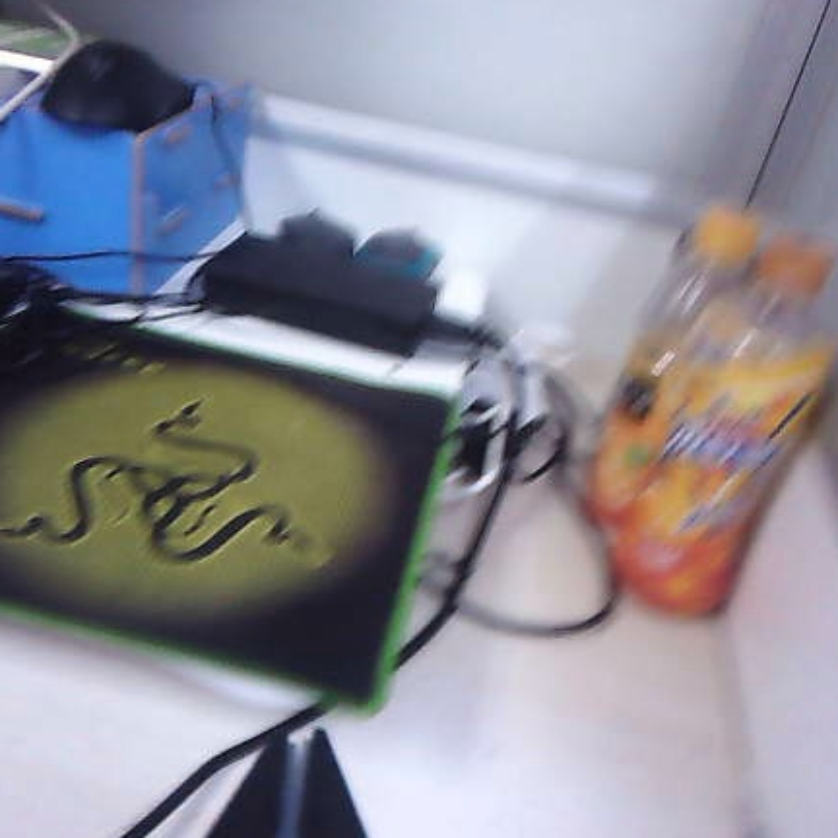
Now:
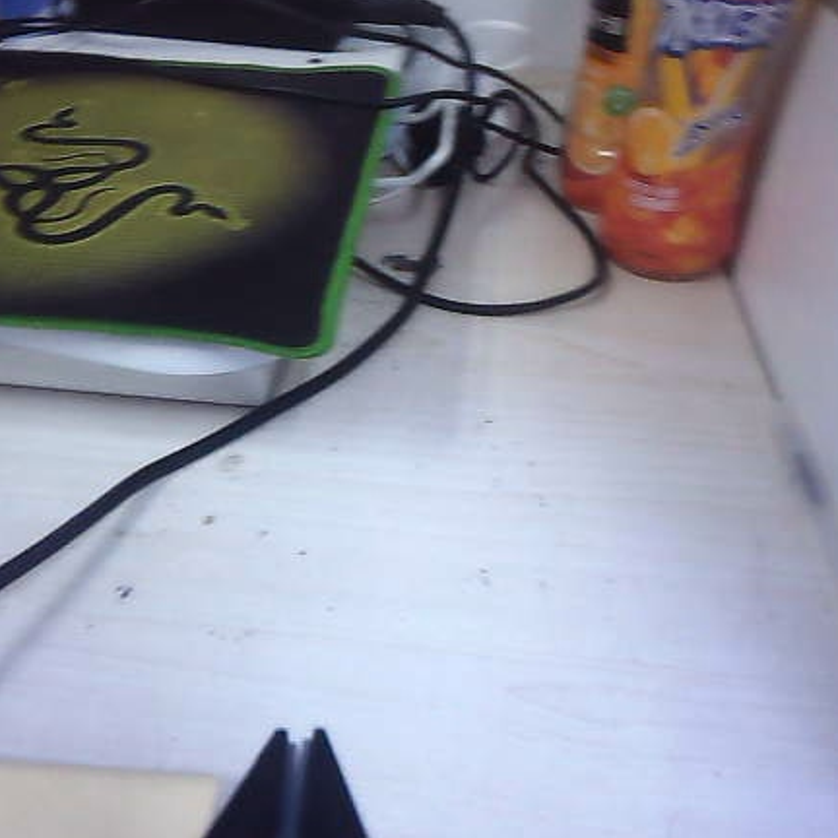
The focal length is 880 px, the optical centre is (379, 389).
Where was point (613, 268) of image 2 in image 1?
[622, 594]
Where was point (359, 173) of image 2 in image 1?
[418, 515]
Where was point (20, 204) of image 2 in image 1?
[152, 512]
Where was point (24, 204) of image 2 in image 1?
[155, 513]
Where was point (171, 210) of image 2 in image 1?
[269, 536]
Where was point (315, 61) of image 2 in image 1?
[392, 370]
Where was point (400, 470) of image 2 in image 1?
[420, 791]
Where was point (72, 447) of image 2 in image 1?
[157, 724]
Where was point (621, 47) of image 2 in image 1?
[646, 419]
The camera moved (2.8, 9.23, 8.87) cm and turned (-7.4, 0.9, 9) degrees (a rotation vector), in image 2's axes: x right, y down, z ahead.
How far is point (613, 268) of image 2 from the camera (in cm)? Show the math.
Match in image 1: (622, 594)
Lens distortion: small
With the camera's turn undone = (622, 594) rotated by (7.4, -0.9, -9) degrees = (622, 439)
Shift in y = 439 − 268 = 171 px
Pixels from centre = 439 − 389 = 50 px
Depth = (focal length × move down − pixels from centre × move ahead) / shift = (880 × 9.23 − 50 × 8.87) / 171 = (8122.4 − 443.5) / 171 = 7678.9 / 171 = 44.9 cm
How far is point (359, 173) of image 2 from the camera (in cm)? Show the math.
Match in image 1: (418, 515)
Lens distortion: small
With the camera's turn undone = (418, 515) rotated by (7.4, -0.9, -9) degrees = (414, 394)
Shift in y = 394 − 173 = 221 px
Pixels from centre = 394 − 389 = 5 px
Depth = (focal length × move down − pixels from centre × move ahead) / shift = (880 × 9.23 − 5 × 8.87) / 221 = (8122.4 − 44.35) / 221 = 8078.05 / 221 = 36.6 cm
